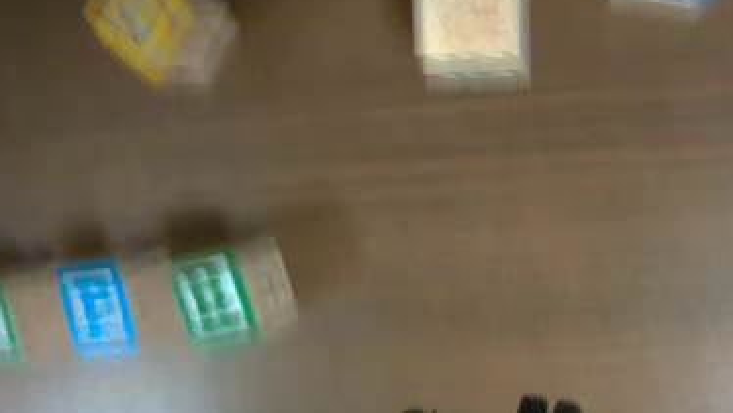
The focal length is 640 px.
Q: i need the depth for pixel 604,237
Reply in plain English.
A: Approximately 8.6 inches.
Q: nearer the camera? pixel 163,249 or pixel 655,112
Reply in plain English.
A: Closer: pixel 655,112
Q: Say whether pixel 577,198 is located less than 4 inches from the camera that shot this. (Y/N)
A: N
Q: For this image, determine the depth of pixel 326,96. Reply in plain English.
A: Around 9.7 inches.
